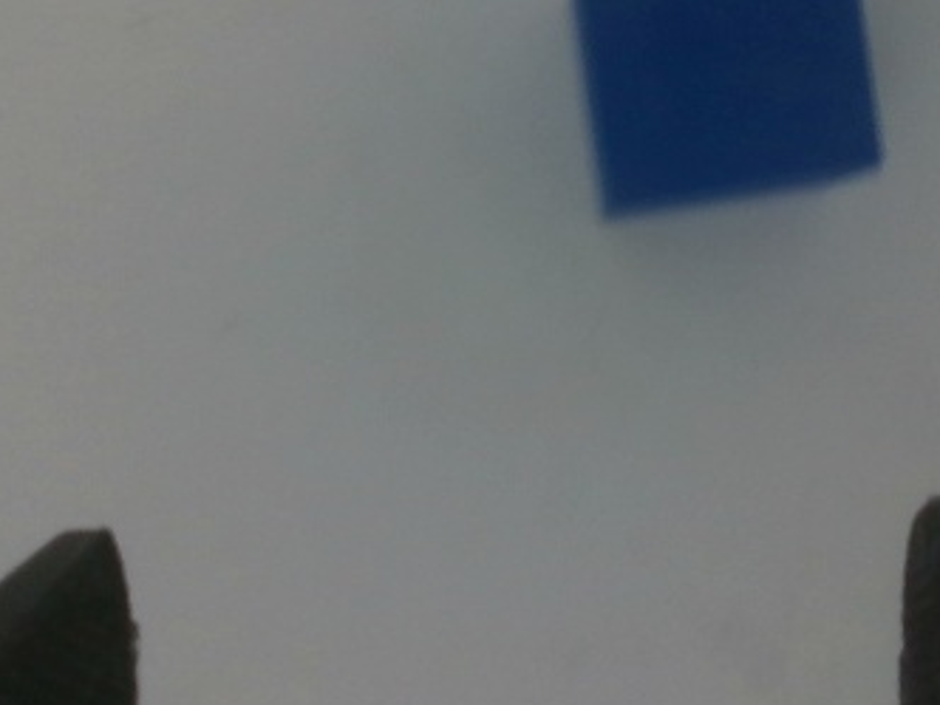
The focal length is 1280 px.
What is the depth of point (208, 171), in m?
0.282
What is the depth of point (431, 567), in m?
0.278
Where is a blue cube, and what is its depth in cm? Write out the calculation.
Position in the image: (729, 52)
Endpoints: (585, 79), (864, 31)
Apparent size = √((864 − 585)² + (79 − 31)²) = 283 px
Actual size ≈ 4.9 cm
Depth = focal length × actual size / apparent size = 1280 × 4.9 / 283 = 22.2 cm
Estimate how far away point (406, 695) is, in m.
0.278
